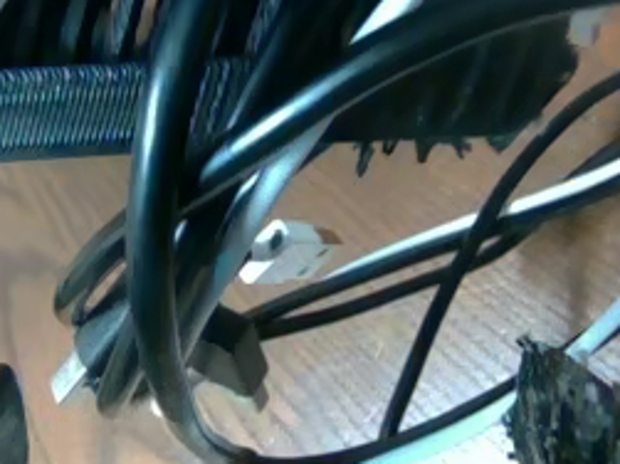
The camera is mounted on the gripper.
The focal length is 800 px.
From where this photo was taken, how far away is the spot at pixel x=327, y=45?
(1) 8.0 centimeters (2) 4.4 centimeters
1
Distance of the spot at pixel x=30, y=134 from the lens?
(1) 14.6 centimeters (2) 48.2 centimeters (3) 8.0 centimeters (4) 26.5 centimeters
3
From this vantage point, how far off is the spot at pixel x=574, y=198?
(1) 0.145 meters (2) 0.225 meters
2
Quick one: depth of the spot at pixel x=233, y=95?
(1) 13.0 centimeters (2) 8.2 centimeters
2
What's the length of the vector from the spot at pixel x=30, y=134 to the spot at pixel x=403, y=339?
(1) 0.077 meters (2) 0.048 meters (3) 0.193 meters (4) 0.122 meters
3
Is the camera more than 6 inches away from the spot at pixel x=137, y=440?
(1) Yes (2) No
1
